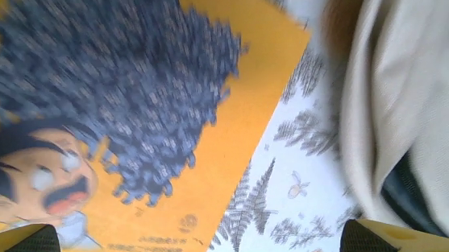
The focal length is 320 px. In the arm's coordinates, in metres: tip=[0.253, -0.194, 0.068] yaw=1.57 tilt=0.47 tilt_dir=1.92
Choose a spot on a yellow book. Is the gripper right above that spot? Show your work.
Yellow book: pixel (95, 88)
Spot straight below the gripper: (152, 173)
Offset right in the image ≈ -0.019 m
Offset up in the image ≈ 0.038 m
Image right, in the arm's axes = (cos(yaw), sin(yaw)) = (cos(1.57), sin(1.57)) = (0.001, 1.000)
Image up, in the arm's axes = (-sin(yaw), cos(yaw)) = (-1.000, 0.001)
Move = offset right * image right + offset up * image up = -0.019 * (0.001, 1.000) + 0.038 * (-1.000, 0.001) = (-0.038, -0.019) m
New position = tip + move = (0.253, -0.194) + (-0.038, -0.019) = (0.215, -0.213) m
Distance to move = sqrt((-0.038)^2 + (-0.019)^2) = 0.042 m
Lined up (within 0.02 m)? 0.042 >= 0.02, so no
